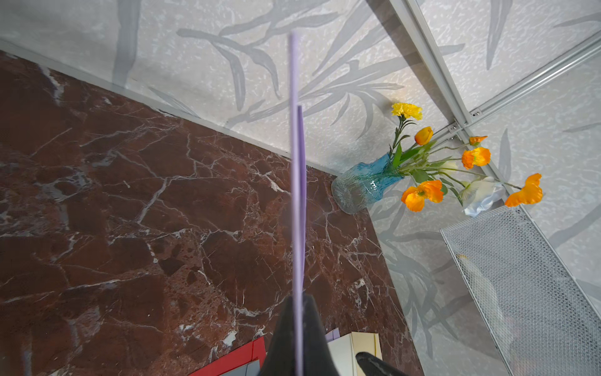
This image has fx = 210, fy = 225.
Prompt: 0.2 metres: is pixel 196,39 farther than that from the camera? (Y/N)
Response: Y

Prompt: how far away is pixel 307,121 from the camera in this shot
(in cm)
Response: About 56.6 centimetres from the camera.

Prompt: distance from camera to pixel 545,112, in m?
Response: Pixel 545,112 sits about 0.566 metres away.

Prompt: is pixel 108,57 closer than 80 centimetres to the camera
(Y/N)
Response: Y

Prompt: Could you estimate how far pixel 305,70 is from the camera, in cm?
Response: Looks like 44.4 centimetres.

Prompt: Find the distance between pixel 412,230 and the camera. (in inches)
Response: About 29.8 inches.

